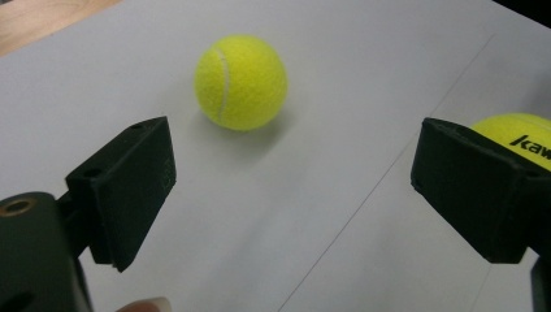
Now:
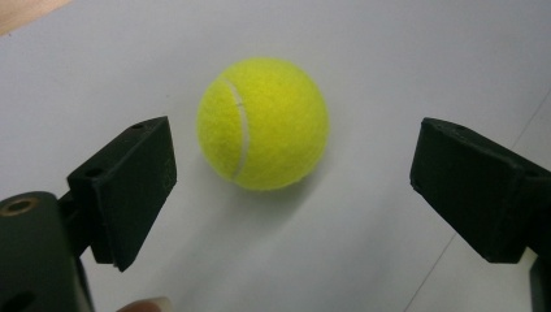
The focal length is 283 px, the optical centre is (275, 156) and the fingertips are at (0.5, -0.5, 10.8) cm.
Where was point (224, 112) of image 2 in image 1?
[213, 65]
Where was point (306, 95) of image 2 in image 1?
[273, 61]
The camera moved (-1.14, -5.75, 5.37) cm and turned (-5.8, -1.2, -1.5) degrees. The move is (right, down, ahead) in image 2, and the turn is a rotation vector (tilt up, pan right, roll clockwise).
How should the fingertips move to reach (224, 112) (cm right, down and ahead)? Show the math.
Match in image 1: (213, 65)
Lens distortion: small
With the camera's turn undone = (213, 65) rotated by (5.8, 1.2, 1.5) degrees = (220, 31)
Shift in y = 31 - 112 = -81 px
Pixels from centre = 31 - 156 = -125 px
Depth = (focal length × move down - pixels from centre × move ahead) / shift = (283 × (-5.75) - (-125) × 5.37) / (-81) = (-1627.25 - (-671.25)) / (-81) = -956 / (-81) = 11.8 cm
Right of the camera = (x - centre x) × depth / focal length = (224 - 275) × 11.8 / 283 = -2.1 cm
Down from the camera = (y - centre y) × depth / focal length = (112 - 156) × 11.8 / 283 = -1.8 cm
Offset = (right, down, depth) - fingertips = (-2.1, -1.8, 11.8) - (0.5, -0.5, 10.8) = (-2.6, -1.3, 1.0) cm
Between the fingers? maybe
